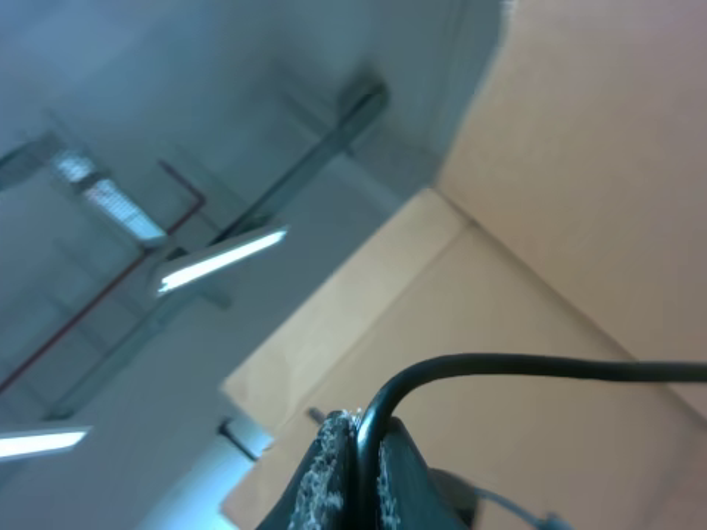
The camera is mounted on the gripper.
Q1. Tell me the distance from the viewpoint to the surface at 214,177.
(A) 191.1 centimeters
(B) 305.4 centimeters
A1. (B)

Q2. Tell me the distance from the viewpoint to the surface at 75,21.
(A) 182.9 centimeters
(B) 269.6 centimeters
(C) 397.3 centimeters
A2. (A)

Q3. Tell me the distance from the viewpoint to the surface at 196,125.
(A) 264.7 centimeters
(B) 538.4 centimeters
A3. (A)

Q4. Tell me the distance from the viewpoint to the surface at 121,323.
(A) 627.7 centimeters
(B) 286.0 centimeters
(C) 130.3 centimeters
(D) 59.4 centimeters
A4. (B)

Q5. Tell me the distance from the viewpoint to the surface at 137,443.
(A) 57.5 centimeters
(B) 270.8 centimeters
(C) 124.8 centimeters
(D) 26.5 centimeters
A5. (B)

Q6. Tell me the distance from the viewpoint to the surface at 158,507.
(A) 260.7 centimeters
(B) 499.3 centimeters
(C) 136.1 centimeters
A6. (A)

